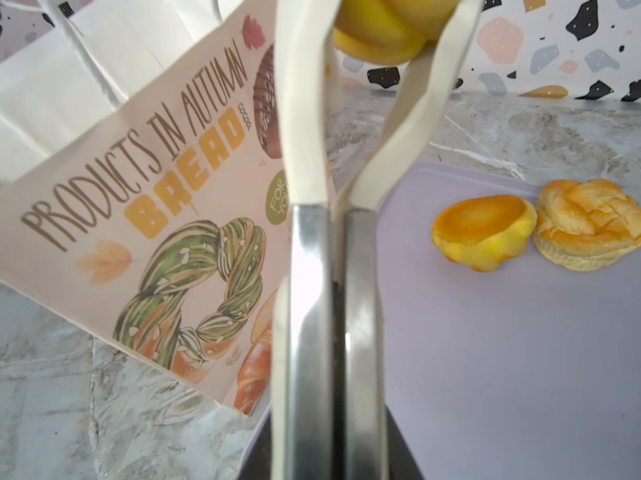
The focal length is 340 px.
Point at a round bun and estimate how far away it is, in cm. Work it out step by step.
Position in the image: (483, 232)
Edge pixels: (479, 198), (491, 271)
Span in pixels = √((491 − 479)² + (271 − 198)²) = 74 px
Physical span ≈ 6.6 cm
Depth = focal length × physical span / span in pixels = 340 × 6.6 / 74 = 30.3 cm
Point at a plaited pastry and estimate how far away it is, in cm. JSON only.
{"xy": [595, 230], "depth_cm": 30.1}
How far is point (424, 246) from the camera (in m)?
0.374
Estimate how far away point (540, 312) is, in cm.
30.9
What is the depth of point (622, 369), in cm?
27.0
